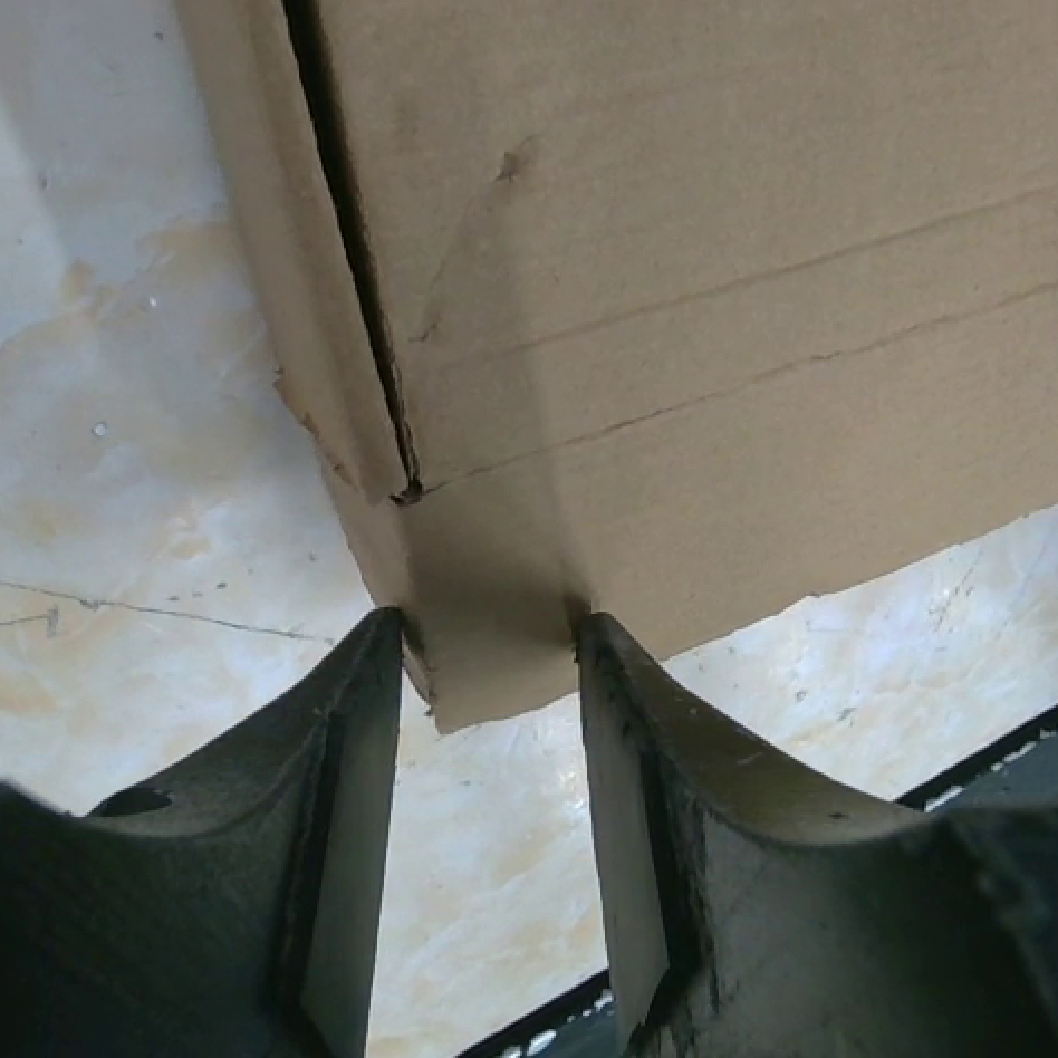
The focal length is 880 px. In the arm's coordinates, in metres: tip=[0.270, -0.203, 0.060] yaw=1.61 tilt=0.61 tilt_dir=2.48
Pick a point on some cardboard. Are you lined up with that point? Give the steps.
Cardboard: at (695, 304)
Going straight down, the gripper lands at: (501, 635)
Gap right in the picture: about 0.024 m
Gap up in the picture: about 0.056 m
Picture right, in the arm's axes = (cos(yaw), sin(yaw)) = (cos(1.61), sin(1.61)) = (-0.039, 0.999)
Picture up, in the arm's axes = (-sin(yaw), cos(yaw)) = (-0.999, -0.039)
Move = gap right * picture right + gap up * picture up = 0.024 * (-0.039, 0.999) + 0.056 * (-0.999, -0.039) = (-0.057, 0.022) m
Target = tip + move = (0.270, -0.203) + (-0.057, 0.022) = (0.213, -0.181) m
Distance to move = sqrt((-0.057)^2 + 0.022^2) = 0.061 m
Lined up (within 0.02 m)? 0.061 >= 0.02, so no
